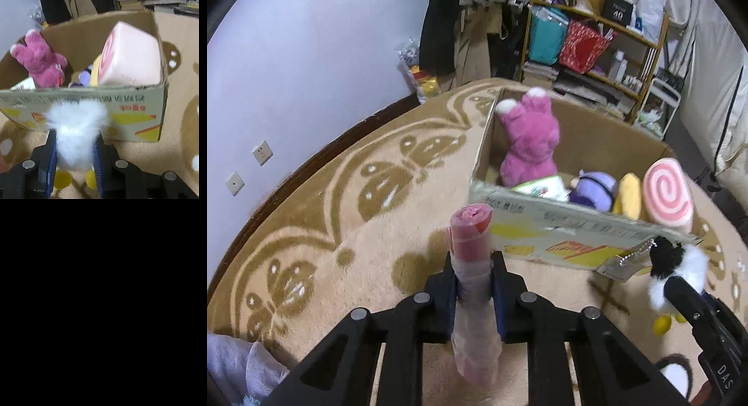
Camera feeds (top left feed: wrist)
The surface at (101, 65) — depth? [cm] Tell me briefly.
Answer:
The depth of the surface at (101, 65) is 16.5 centimeters.
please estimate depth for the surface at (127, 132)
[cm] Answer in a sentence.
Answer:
From the lens, the surface at (127, 132) is about 19.0 centimeters away.
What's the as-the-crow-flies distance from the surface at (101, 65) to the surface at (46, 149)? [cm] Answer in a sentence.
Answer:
distance from the surface at (101, 65) to the surface at (46, 149) is roughly 10.5 centimeters
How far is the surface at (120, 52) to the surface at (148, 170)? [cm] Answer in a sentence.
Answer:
The segment joining the surface at (120, 52) and the surface at (148, 170) has a length of 14.0 centimeters.
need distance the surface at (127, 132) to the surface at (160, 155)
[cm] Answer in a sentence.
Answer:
The surface at (160, 155) lies at a distance from the surface at (127, 132) of about 5.5 centimeters.
